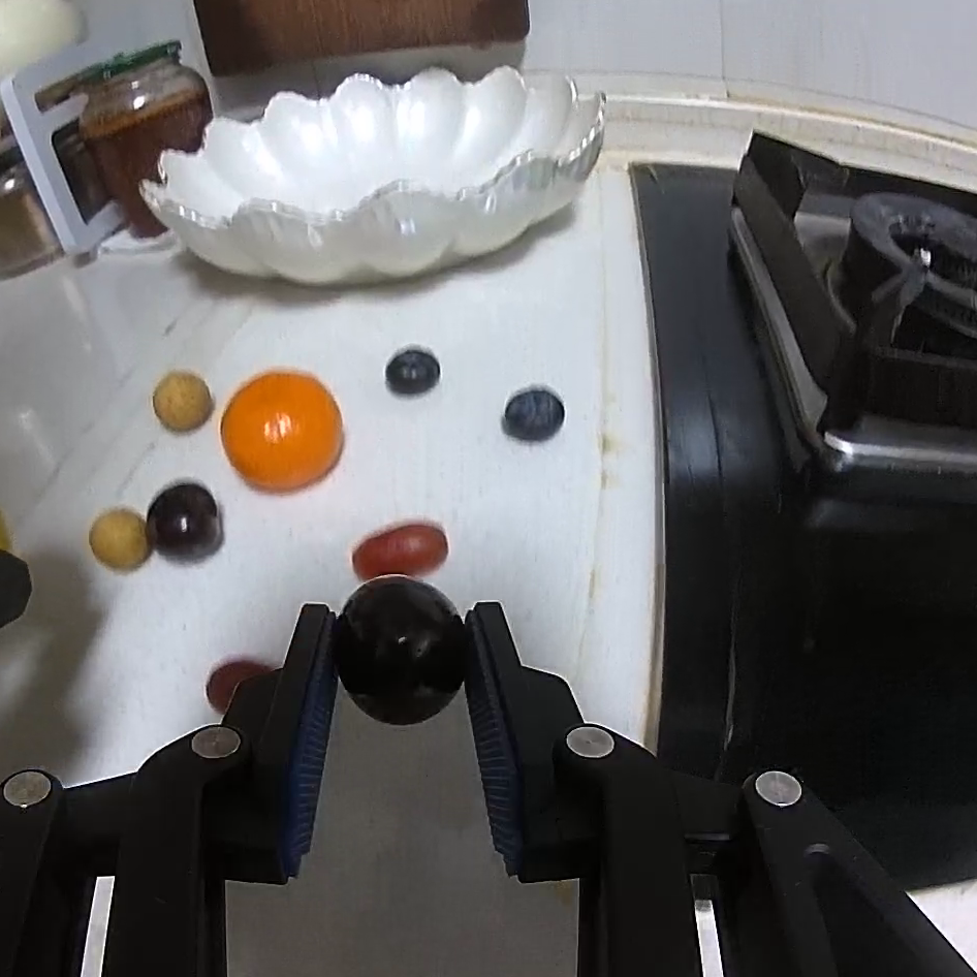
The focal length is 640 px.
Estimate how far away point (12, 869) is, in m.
0.046
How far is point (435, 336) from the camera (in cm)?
29.3
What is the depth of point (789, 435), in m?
0.206
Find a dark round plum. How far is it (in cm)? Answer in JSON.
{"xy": [399, 652], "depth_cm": 10.5}
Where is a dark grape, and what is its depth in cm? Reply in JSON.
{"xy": [185, 523], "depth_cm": 20.5}
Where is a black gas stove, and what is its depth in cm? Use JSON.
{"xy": [939, 402], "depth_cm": 16.0}
